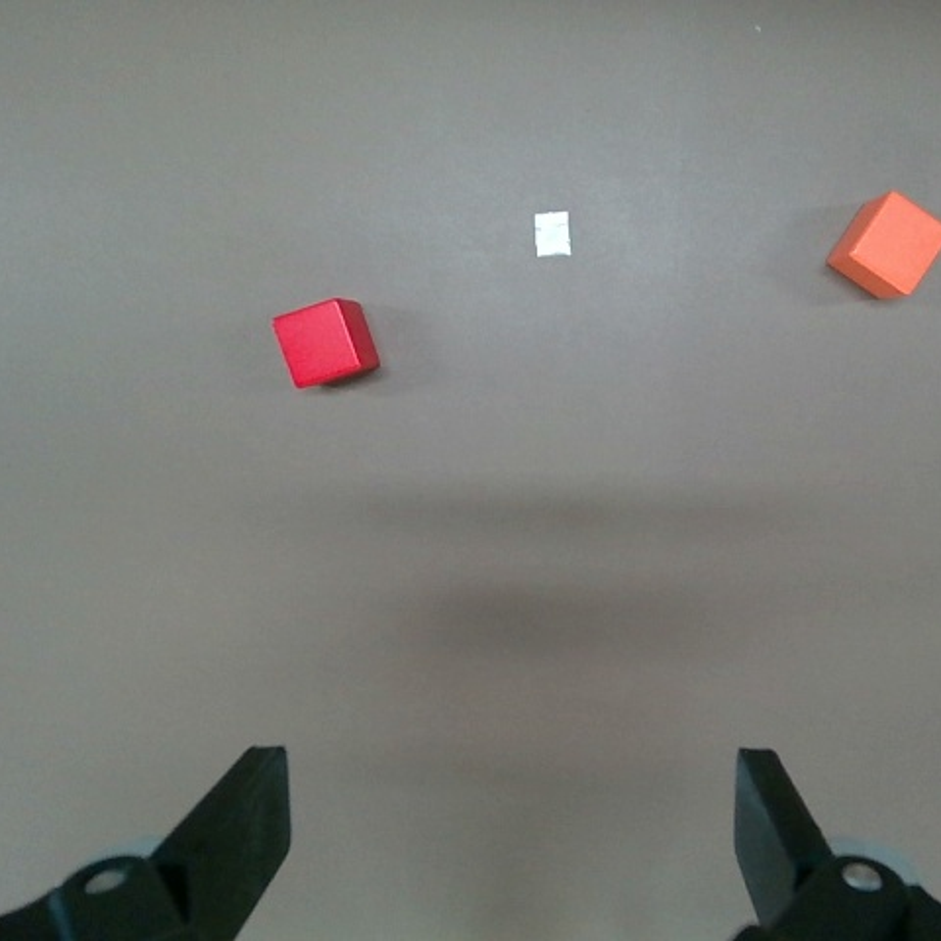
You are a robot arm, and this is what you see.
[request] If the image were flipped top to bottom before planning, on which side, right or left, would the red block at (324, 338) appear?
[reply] left
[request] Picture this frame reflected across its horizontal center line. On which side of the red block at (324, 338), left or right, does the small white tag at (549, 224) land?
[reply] right
